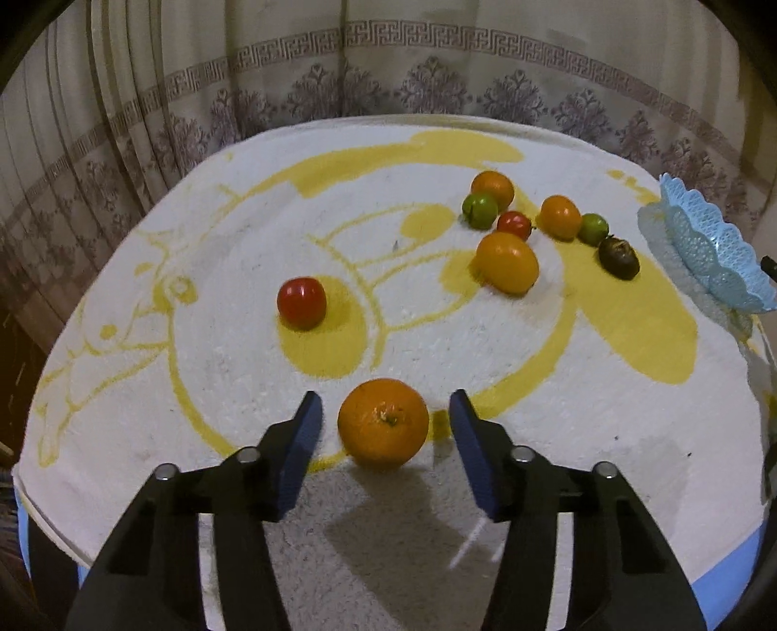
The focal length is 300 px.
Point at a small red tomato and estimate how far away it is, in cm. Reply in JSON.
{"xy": [300, 301], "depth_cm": 15.8}
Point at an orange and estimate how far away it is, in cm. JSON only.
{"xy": [384, 417], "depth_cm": 11.1}
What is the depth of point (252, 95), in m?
0.389
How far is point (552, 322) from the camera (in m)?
0.169
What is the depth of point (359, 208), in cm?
24.4
